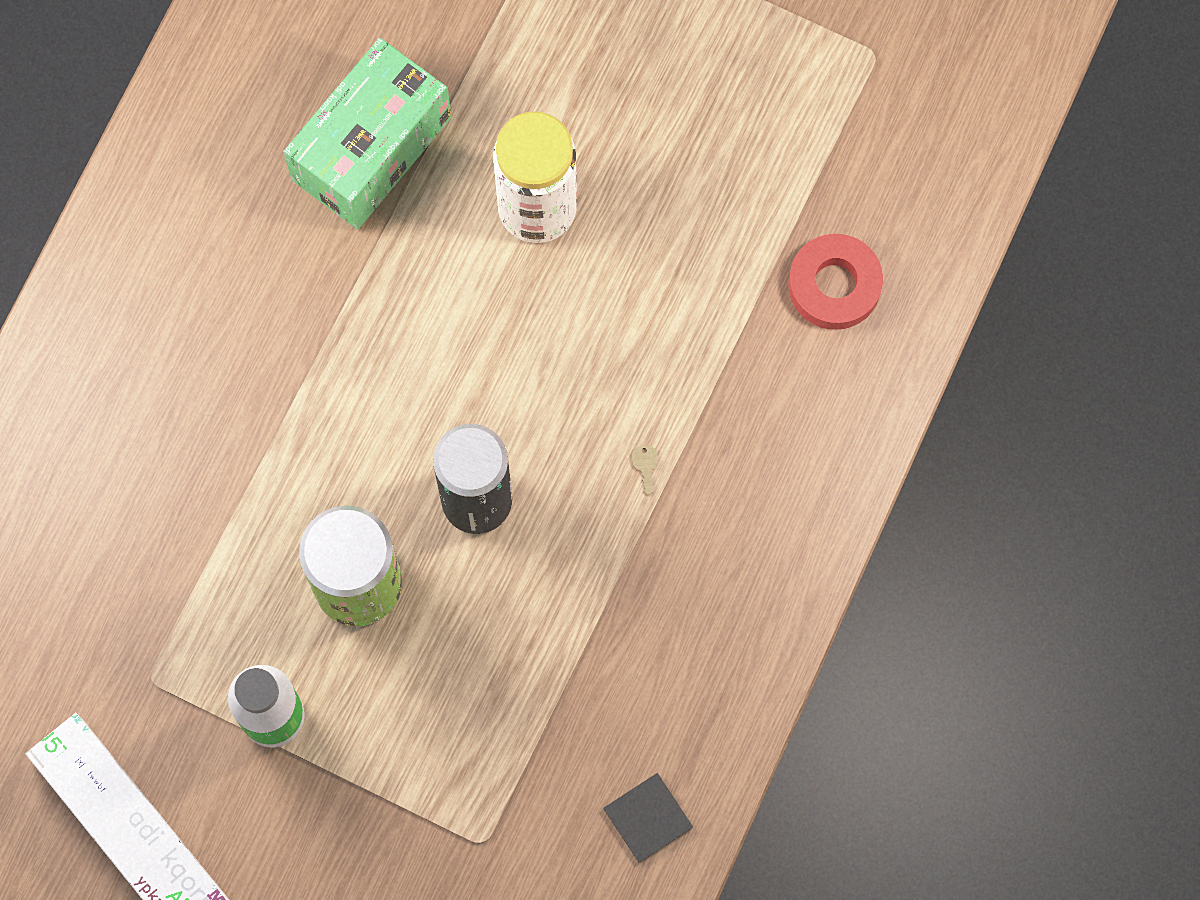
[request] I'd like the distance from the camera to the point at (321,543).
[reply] About 2.20m.
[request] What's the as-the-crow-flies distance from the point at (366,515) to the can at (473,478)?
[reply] About 0.08m.
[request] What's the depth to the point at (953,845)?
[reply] About 2.98m.
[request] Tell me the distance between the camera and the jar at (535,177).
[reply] About 2.25m.
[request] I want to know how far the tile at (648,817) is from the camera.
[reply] About 2.27m.
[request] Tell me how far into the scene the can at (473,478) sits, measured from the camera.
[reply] About 2.20m.
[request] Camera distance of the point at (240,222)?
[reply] About 2.39m.
